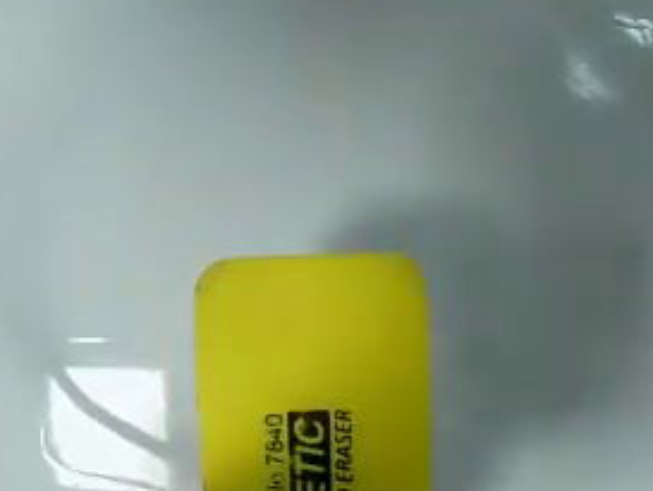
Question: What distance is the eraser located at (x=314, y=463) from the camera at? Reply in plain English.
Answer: The eraser located at (x=314, y=463) appears at a camera distance of 8.6 cm.

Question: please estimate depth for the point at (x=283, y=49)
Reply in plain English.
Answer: Measured from the camera, the point at (x=283, y=49) is 18.7 cm away.

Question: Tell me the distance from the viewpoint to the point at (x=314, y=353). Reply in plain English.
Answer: The range from the camera to the point at (x=314, y=353) is 9.1 cm.

